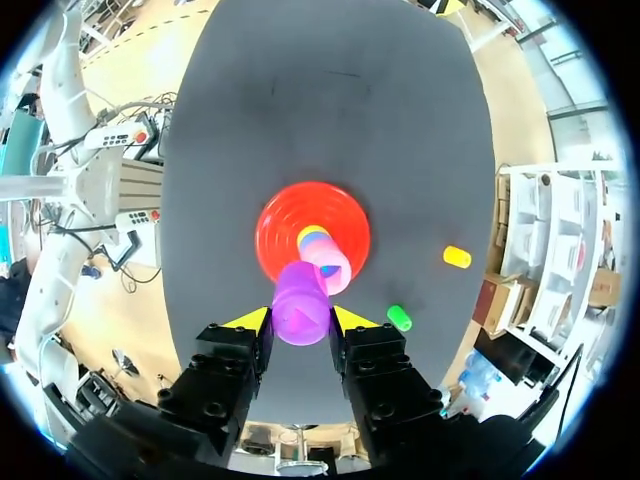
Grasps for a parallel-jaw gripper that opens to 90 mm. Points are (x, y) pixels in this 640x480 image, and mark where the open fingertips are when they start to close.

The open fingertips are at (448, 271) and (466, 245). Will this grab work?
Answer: Yes

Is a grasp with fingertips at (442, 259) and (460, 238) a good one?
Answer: No

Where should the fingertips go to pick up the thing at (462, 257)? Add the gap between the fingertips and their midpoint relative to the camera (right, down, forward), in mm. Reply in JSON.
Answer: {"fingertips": [[451, 269], [460, 243]], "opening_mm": 50, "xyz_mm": [270, 42, 317]}

